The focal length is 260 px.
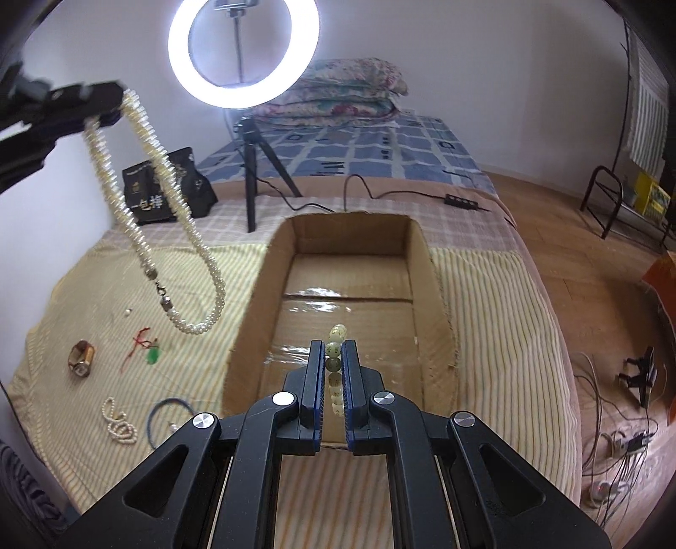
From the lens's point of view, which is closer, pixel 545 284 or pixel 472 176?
pixel 472 176

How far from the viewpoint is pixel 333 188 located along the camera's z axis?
1.700 ft

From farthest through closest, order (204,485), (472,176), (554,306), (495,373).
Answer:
(554,306) → (472,176) → (495,373) → (204,485)

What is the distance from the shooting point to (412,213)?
0.43 meters

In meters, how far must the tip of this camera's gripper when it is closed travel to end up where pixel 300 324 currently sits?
0.16

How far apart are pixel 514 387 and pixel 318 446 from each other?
24.6cm

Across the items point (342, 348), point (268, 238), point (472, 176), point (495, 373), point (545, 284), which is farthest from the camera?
point (545, 284)

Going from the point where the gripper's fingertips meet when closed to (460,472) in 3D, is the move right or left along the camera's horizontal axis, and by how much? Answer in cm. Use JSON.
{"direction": "right", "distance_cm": 3.3}

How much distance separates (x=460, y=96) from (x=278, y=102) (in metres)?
1.04

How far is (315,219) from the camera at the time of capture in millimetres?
331

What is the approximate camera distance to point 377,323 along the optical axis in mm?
279

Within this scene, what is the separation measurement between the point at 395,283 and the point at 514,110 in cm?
163.5

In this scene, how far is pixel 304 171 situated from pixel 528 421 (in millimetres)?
688

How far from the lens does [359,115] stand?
3.109 ft

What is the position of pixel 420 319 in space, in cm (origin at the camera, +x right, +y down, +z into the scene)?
(9.3, 4.1, 26.4)

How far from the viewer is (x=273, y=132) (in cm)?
100.3

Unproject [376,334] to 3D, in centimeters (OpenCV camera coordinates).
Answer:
(4.6, 5.7, 26.9)

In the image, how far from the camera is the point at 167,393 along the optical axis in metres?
0.23

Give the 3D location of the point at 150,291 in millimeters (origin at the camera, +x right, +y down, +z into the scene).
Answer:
(-291, 16, 343)

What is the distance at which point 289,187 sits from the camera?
48.6cm

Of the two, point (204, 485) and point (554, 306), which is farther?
point (554, 306)

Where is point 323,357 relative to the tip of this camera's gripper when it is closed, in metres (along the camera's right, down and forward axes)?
(-0.005, -0.005, -0.025)

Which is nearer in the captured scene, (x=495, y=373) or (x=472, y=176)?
(x=495, y=373)

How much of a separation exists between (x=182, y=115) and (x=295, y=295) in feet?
2.95

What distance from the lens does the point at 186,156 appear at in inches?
16.33

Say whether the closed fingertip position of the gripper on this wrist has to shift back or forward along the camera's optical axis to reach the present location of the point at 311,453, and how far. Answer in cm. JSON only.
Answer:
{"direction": "back", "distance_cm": 6.3}

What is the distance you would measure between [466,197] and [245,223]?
0.45 metres
